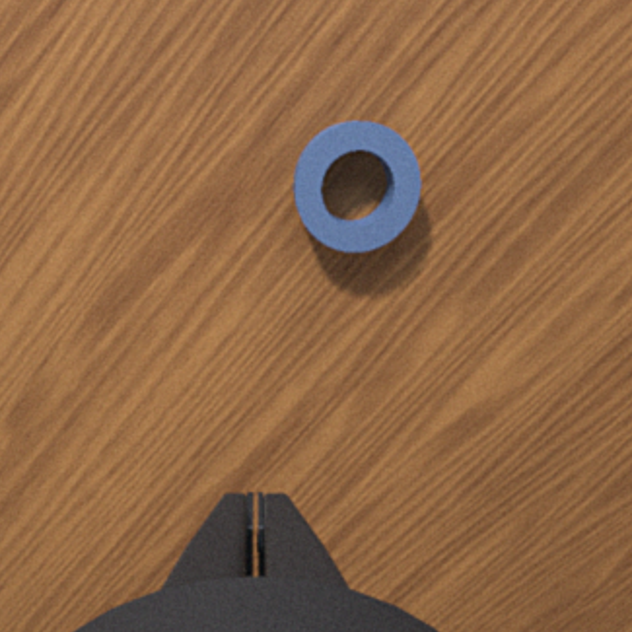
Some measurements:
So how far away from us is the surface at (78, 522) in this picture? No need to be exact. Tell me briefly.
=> About 14 inches from the camera.
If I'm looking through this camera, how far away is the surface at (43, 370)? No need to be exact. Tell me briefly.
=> Looks like 13 inches.
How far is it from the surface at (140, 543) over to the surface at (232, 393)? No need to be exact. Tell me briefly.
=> Roughly 4 inches.
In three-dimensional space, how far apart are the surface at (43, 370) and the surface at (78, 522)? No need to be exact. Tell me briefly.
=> Somewhere around 4 inches.
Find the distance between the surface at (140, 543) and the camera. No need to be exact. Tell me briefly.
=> 14 inches from the camera.
